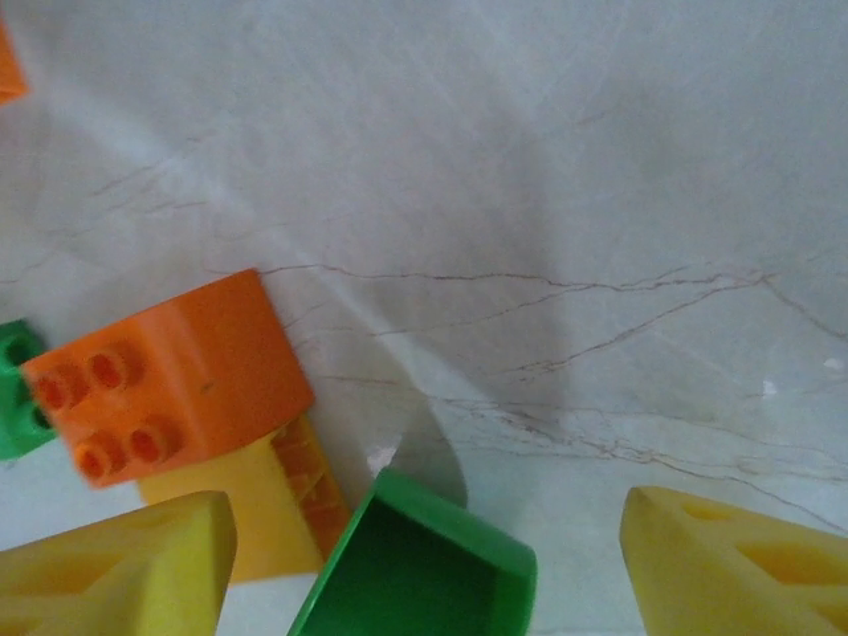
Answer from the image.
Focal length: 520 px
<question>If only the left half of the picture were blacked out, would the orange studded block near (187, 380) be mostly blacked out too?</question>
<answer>yes</answer>
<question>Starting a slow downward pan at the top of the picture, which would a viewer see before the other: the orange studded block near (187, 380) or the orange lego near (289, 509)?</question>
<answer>the orange studded block</answer>
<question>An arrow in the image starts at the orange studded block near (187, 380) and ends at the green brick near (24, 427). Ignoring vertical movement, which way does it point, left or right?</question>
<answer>left</answer>
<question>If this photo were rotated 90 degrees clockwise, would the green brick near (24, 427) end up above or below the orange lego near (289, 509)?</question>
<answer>above</answer>
